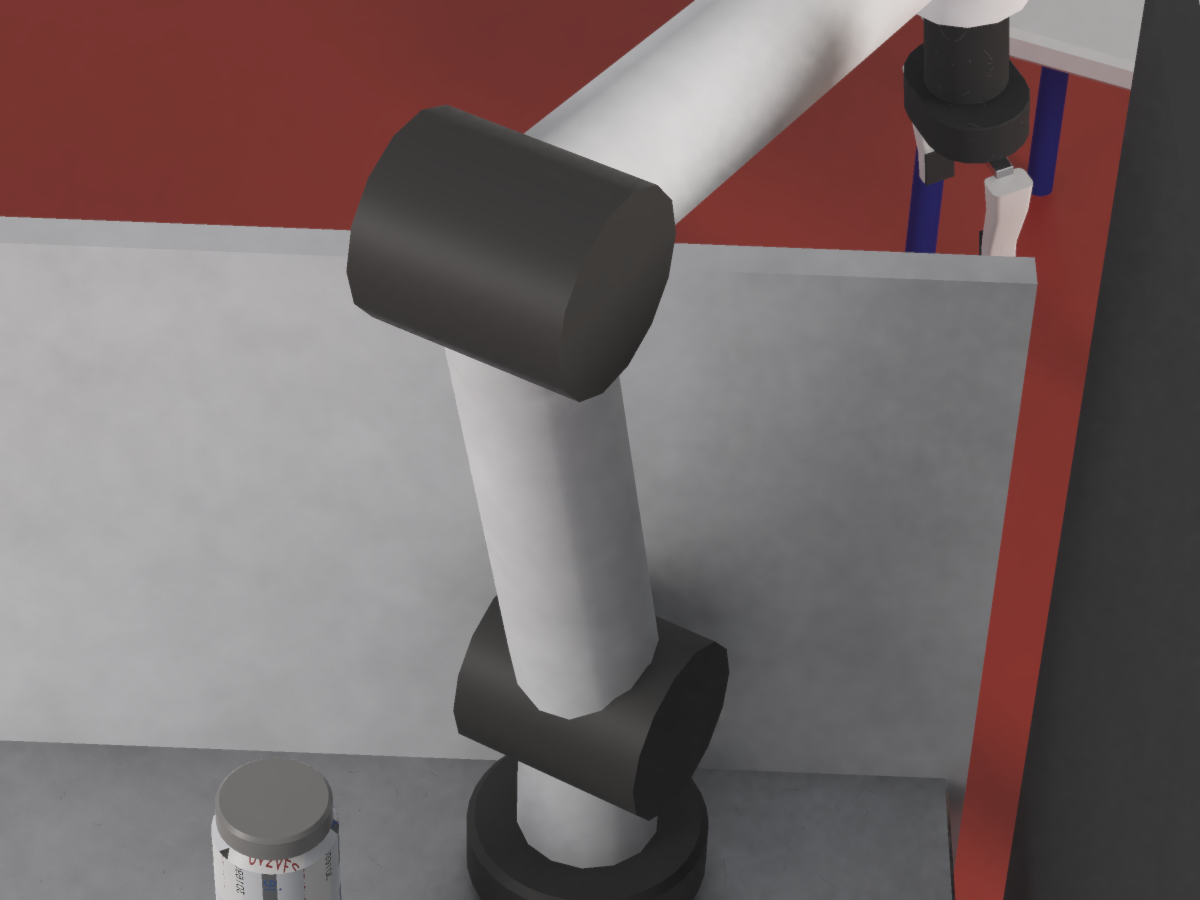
What is the depth value of the spot at (686,763)? Answer in a sentence. The camera sees the spot at (686,763) at a depth of 1.72 m.
What is the depth value of the spot at (348,211)? Answer in a sentence. The camera sees the spot at (348,211) at a depth of 3.48 m.
What is the depth value of the jar seen at (276,834)? Answer in a sentence. The camera sees the jar seen at (276,834) at a depth of 1.62 m.
